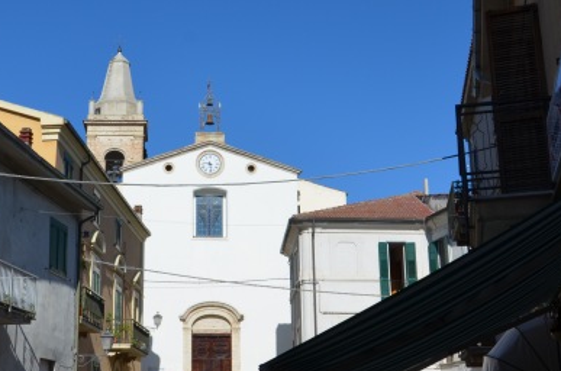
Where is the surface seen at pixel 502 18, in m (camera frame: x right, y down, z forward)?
(2.75, -2.09, 11.91)

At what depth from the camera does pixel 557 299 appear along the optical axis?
1157 centimetres

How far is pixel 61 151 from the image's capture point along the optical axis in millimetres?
25397

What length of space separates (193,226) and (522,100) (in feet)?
126

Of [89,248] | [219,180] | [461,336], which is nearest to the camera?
[461,336]

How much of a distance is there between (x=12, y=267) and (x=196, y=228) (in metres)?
30.7

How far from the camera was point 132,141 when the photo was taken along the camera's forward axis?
55.5m

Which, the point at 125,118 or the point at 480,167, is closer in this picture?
the point at 480,167

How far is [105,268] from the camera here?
1286 inches

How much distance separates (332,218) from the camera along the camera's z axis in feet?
120

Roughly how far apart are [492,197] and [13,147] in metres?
11.7

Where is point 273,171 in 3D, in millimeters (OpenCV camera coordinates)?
(-404, -731, 49866)

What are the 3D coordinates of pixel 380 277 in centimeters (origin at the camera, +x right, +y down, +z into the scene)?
(377, 349, 3637)

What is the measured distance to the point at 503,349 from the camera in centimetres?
1317

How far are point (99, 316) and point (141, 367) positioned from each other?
54.1 ft

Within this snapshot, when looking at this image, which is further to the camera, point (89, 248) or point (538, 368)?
point (89, 248)

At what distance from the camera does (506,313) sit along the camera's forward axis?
966cm

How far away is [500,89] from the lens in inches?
462

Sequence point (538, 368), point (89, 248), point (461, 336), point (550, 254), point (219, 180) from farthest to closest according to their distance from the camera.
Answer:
point (219, 180)
point (89, 248)
point (538, 368)
point (461, 336)
point (550, 254)

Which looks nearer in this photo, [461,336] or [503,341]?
[461,336]

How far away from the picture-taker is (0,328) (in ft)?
63.5

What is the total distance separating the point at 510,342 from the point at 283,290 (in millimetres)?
36019

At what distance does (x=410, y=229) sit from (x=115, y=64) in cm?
3003
